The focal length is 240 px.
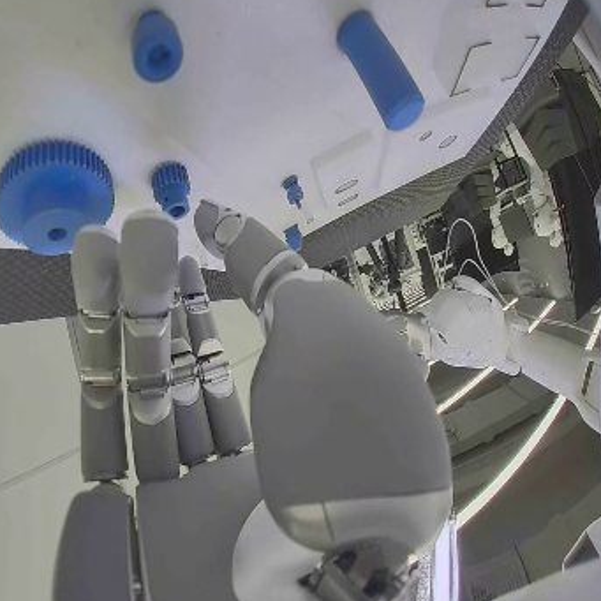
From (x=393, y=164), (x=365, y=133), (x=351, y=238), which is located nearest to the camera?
(x=365, y=133)

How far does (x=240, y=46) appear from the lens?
0.069 meters

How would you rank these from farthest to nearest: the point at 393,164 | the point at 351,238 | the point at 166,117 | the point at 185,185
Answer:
the point at 351,238 > the point at 393,164 > the point at 185,185 > the point at 166,117

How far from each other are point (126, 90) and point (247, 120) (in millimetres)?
62

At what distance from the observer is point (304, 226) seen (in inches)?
12.50

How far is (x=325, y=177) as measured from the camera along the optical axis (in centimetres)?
19.9

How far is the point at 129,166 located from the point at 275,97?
8.0 cm

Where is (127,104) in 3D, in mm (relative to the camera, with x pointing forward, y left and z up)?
(67, 65, 65)

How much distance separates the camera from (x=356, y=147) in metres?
0.178

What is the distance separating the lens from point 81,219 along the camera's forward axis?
0.078 meters

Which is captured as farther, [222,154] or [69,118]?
[222,154]

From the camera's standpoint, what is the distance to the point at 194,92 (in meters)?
0.078

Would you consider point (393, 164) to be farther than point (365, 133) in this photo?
Yes

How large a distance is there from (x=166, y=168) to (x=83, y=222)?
51mm

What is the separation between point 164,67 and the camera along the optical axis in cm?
4.5

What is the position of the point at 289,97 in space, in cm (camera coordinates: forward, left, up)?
(10.6, 0.2, 8.2)

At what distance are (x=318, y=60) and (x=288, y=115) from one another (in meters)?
0.035

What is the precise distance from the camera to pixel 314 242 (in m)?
0.431

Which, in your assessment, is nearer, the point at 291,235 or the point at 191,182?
the point at 191,182

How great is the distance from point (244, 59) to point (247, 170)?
0.081m

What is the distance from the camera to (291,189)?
7.46 inches

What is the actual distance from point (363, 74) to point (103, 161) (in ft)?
0.388

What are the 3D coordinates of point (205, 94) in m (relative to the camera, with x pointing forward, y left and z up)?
(0.082, 0.037, 0.071)
